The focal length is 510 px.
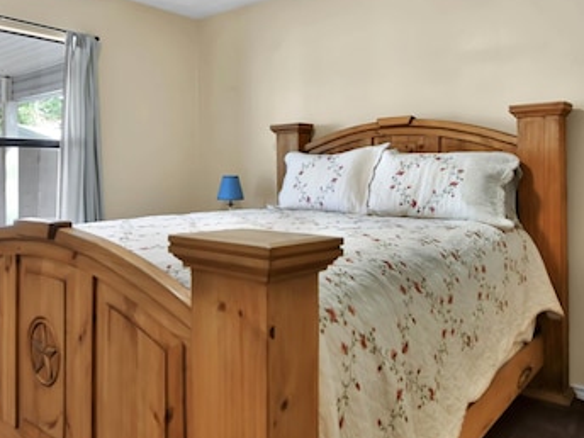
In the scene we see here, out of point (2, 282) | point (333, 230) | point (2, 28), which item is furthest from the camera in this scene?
point (2, 28)

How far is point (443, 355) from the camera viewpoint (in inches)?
64.3

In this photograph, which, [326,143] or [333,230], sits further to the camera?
[326,143]

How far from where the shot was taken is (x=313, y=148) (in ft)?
12.2

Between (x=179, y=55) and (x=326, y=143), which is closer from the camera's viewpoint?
(x=326, y=143)

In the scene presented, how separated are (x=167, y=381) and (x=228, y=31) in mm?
3685

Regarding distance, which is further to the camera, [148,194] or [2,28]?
[148,194]

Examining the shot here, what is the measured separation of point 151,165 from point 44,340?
2814 millimetres

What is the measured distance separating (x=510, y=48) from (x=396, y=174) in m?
0.97

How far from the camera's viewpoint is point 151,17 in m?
4.05

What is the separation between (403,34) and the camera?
3333mm

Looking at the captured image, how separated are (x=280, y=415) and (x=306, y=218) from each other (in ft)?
6.45

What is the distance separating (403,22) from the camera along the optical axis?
3.32 metres

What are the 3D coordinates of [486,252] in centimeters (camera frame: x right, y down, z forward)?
(76, 12, 215)

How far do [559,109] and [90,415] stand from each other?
2518mm

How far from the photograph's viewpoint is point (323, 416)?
41.4 inches

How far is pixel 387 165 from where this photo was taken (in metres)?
2.98

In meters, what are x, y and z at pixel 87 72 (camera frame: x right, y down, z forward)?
(-1.48, -1.06, 3.52)

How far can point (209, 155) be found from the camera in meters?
4.47

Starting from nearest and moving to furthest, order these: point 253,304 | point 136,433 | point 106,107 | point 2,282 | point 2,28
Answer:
point 253,304 < point 136,433 < point 2,282 < point 2,28 < point 106,107

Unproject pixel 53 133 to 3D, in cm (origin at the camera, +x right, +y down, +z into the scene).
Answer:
(-173, -62, 354)

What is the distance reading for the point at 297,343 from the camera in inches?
35.2

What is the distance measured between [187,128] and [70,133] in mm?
1170
